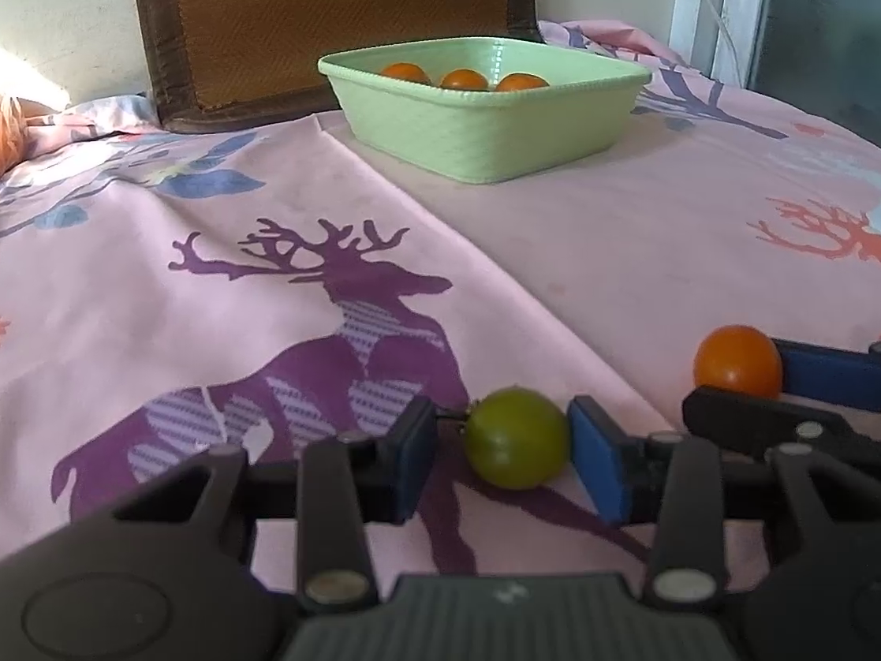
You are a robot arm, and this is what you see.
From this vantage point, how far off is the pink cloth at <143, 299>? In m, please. 0.201 meters
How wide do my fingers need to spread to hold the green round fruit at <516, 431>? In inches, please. 1.0 inches
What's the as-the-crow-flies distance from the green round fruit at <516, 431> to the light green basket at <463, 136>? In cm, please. 18.4 centimeters
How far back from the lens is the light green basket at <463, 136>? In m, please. 0.284 meters
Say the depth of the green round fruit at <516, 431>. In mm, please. 135 millimeters
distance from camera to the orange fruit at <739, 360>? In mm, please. 166 millimeters
